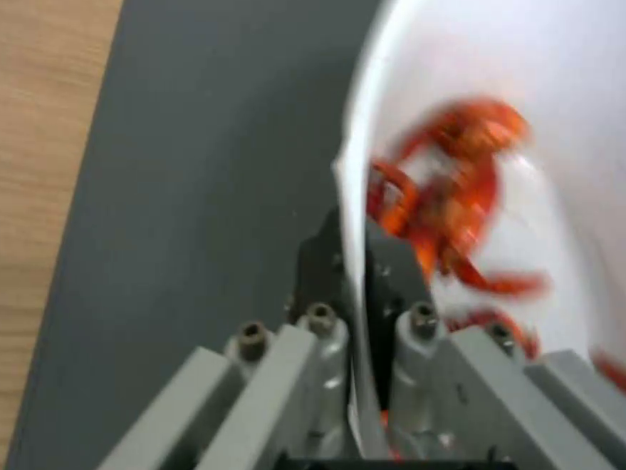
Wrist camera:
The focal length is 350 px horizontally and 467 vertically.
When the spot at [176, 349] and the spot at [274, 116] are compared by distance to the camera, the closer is the spot at [176, 349].
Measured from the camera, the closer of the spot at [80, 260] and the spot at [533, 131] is the spot at [80, 260].
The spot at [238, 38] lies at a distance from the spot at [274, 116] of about 5 cm.
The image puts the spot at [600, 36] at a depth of 17 cm.
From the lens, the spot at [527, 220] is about 21 cm away.
